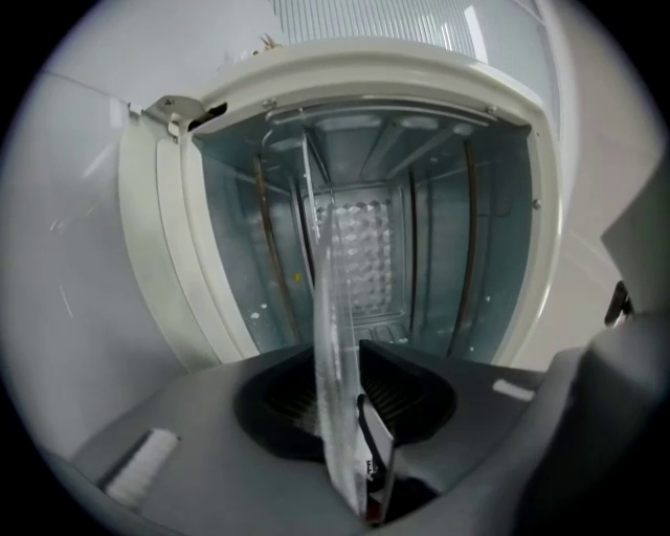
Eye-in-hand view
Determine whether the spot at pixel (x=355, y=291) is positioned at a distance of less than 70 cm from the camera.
Yes
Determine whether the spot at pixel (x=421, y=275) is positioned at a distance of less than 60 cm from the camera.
Yes
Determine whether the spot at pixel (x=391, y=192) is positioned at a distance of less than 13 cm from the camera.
No
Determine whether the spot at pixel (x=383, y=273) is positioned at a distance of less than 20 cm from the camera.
No
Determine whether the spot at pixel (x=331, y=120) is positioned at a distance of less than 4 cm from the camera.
No
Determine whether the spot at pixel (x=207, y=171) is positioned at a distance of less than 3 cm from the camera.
No
